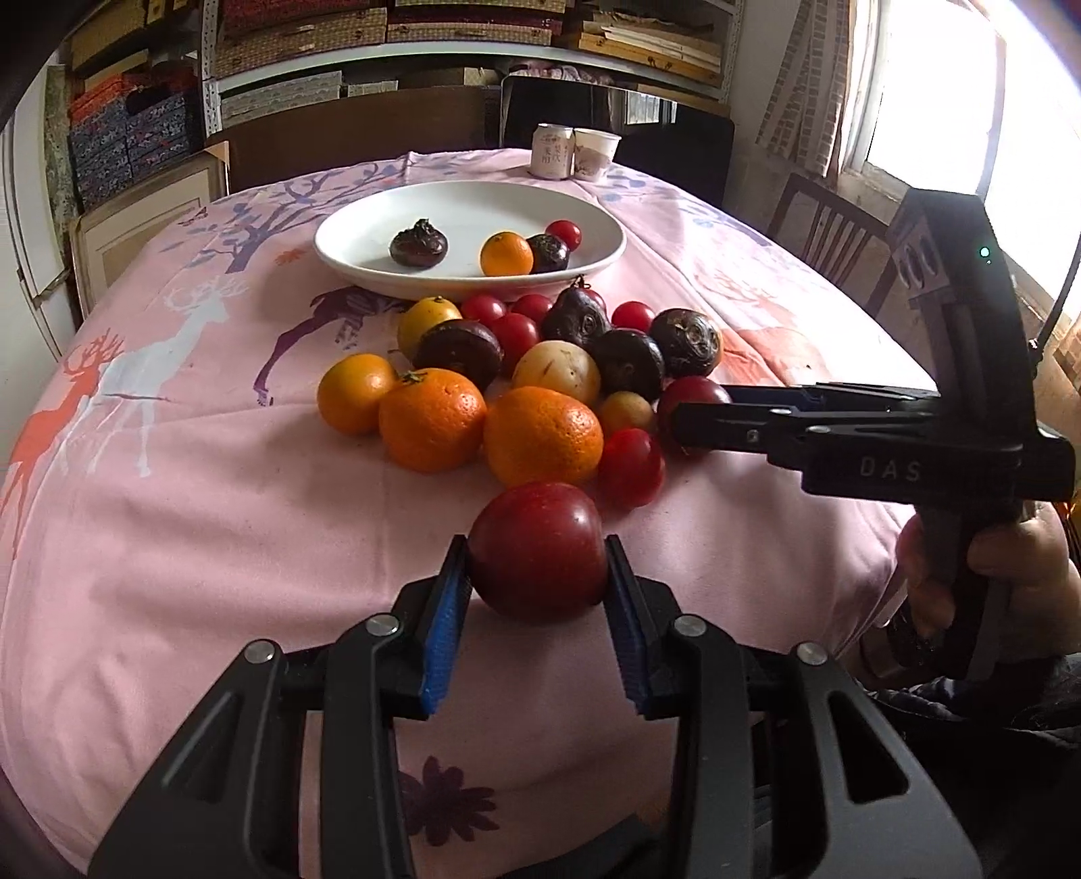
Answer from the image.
Compared with the spot now at the image centre, does the white plate located at <355, 239> slip out of the picture later or earlier when the camera turns left?
later
Counting pixel rows from the top of the image, which of the cherry tomato located at <632, 462> or the paper cup has the lower row index?
the paper cup
